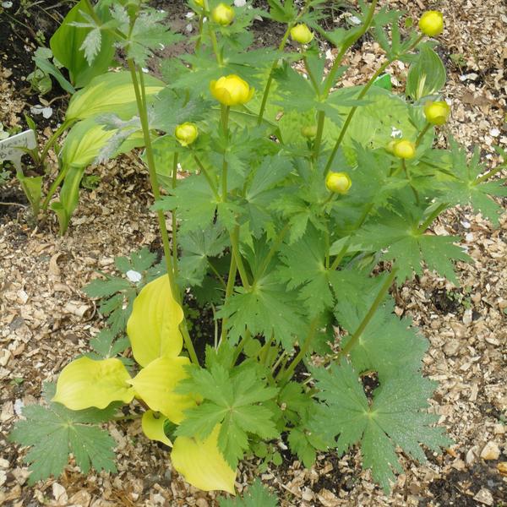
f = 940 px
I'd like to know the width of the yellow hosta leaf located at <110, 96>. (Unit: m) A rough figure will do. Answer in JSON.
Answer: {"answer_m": 0.07}
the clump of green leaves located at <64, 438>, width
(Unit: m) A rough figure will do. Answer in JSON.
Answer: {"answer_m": 0.10}
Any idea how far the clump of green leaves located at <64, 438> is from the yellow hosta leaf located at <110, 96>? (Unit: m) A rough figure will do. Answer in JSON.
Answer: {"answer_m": 0.51}
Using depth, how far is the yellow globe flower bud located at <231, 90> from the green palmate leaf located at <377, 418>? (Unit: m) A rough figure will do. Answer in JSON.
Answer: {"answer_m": 0.41}
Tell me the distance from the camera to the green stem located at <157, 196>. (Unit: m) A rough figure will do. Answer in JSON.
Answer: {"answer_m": 0.97}
